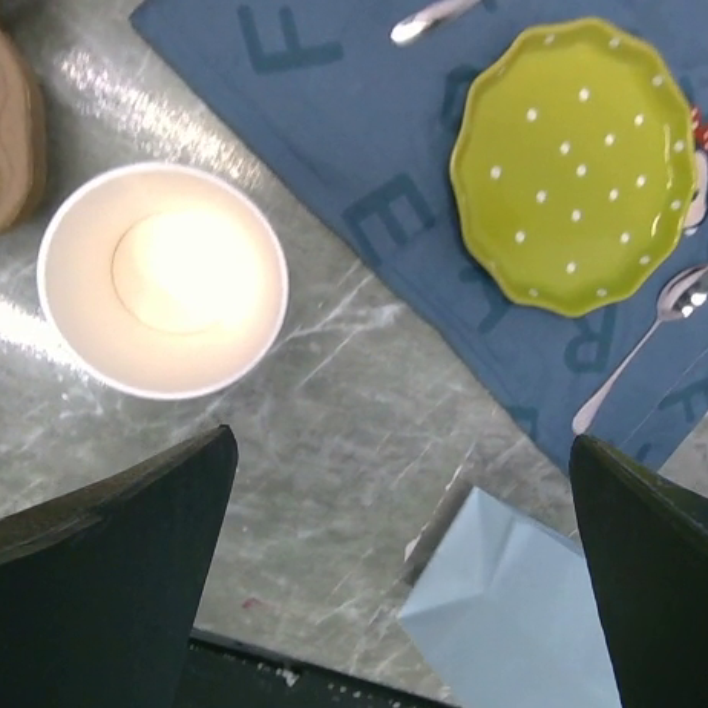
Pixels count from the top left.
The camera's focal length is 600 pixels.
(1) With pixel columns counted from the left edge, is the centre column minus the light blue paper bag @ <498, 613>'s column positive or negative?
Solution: Negative
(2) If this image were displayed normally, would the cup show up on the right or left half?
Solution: Left
